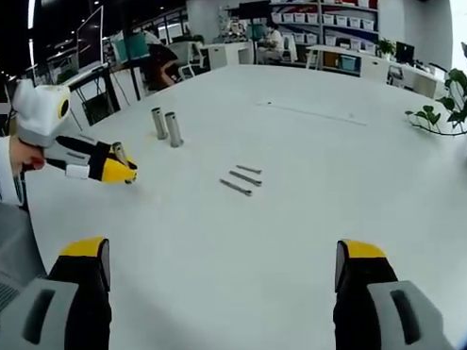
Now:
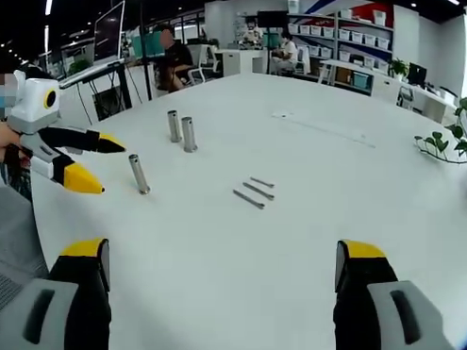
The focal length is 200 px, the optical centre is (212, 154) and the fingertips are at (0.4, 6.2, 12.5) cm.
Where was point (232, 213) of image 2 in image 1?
[221, 203]
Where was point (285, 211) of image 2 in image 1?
[273, 197]
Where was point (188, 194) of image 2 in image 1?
[176, 188]
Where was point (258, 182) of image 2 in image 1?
[245, 169]
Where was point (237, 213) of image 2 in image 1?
[225, 203]
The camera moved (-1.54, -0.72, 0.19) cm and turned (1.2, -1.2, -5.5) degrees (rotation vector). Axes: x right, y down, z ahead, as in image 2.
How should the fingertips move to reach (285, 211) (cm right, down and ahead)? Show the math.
Match in image 1: (273, 197)
Lens distortion: too large to triangulate
Estimated depth ≈ 23.6 cm
Right of the camera ≈ 9.3 cm
Down from the camera ≈ 7.3 cm
From the fingertips = (right, down, depth) - fingertips = (9.3, 7.3, 23.6) - (0.4, 6.2, 12.5) = (8.9, 1.1, 11.1) cm
Between the fingers? no
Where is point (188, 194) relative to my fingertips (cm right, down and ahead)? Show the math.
Match in image 1: (176, 188)
Lens distortion: small
Corrected for the turn = (176, 188) rotated by (-1.2, 1.2, 5.5) degrees = (177, 189)
Disparity in x = 177 - 188 = -11 px
Pixels from centre = 177 - 212 = -35 px
Depth = (focal length × move right - pixels from centre × move ahead) / disparity = (200 × (-1.54) - (-35) × 0.19) / (-11) = (-308 - (-6.65)) / (-11) = -301.35 / (-11) = 27.4 cm
Right of the camera = (x - centre x) × depth / focal length = (188 - 212) × 27.4 / 200 = -3.3 cm
Down from the camera = (y - centre y) × depth / focal length = (194 - 154) × 27.4 / 200 = 5.5 cm
From the fingertips = (right, down, depth) - fingertips = (-3.3, 5.5, 27.4) - (0.4, 6.2, 12.5) = (-3.7, -0.7, 14.9) cm
Between the fingers? no
